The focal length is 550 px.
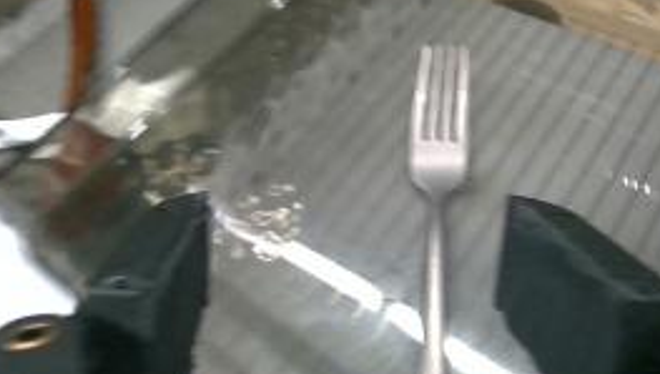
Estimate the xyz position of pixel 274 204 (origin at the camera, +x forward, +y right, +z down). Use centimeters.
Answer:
(23.2, -2.4, 0.8)

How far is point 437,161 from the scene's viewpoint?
235 millimetres

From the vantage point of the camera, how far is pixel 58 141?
0.169 meters

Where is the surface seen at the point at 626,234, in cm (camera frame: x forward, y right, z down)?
(21.4, 11.3, 1.8)

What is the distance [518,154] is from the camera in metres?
0.237

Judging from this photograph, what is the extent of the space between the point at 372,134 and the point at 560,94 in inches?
3.44

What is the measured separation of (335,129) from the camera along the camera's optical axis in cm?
25.1

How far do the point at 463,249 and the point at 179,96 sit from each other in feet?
0.408

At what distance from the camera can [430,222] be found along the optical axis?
0.731 feet

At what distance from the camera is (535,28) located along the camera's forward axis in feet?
0.909

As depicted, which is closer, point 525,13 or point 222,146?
point 222,146

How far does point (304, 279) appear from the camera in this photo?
0.702 feet

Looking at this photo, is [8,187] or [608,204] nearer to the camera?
[8,187]

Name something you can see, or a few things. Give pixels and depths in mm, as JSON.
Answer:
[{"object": "silver fork", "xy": [435, 254], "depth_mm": 214}]

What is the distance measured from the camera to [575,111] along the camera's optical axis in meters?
0.247

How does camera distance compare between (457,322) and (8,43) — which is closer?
(457,322)

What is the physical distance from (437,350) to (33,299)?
16.3cm

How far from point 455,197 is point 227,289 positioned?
0.329 feet
